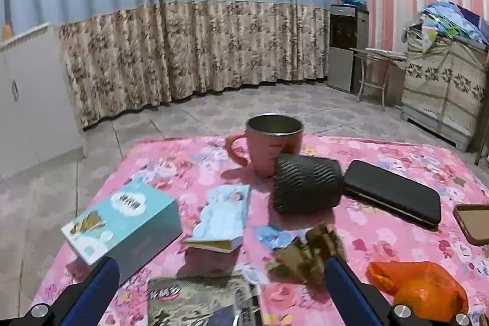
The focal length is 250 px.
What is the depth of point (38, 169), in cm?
137.0
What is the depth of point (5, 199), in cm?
115.7
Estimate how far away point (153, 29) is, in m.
1.740
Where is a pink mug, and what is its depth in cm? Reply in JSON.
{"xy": [273, 145], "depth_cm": 30.2}
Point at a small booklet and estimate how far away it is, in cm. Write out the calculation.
Location: (220, 219)
Edges: (201, 210), (246, 219)
Size in the image = sqrt((246 - 201)^2 + (219 - 210)^2) = 46 px
True size: about 5.3 cm
Distance from the camera = focal length * true size / size in the image = 250 * 5.3 / 46 = 28.8 cm
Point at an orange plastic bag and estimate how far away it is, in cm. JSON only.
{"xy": [420, 288], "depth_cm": 14.2}
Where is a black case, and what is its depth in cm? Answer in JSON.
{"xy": [395, 194], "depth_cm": 27.0}
